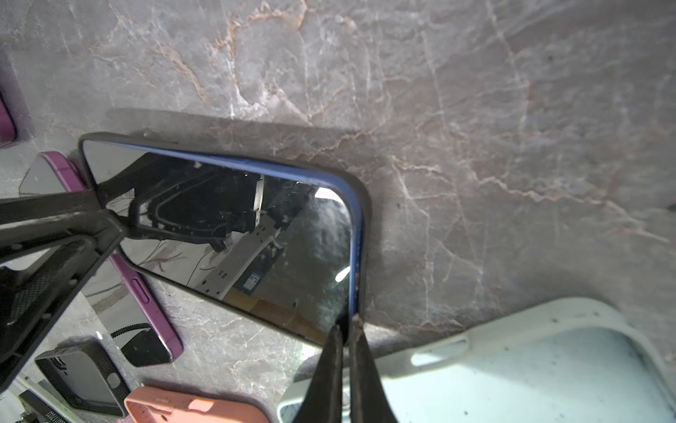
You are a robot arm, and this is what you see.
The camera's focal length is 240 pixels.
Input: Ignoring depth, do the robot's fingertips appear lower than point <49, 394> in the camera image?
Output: No.
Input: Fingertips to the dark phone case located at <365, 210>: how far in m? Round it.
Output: ~0.05 m.
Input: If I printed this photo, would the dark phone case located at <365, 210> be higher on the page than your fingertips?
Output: Yes.
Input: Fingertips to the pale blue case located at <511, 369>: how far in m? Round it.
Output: ~0.06 m.
